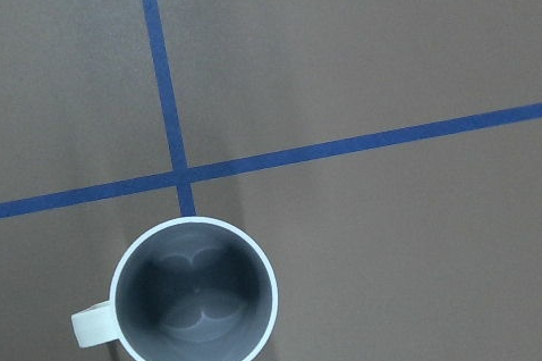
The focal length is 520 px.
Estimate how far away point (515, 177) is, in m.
0.365
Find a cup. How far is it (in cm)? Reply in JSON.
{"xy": [195, 297], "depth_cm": 35.6}
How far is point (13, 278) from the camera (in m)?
0.357
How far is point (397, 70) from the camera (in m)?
0.365
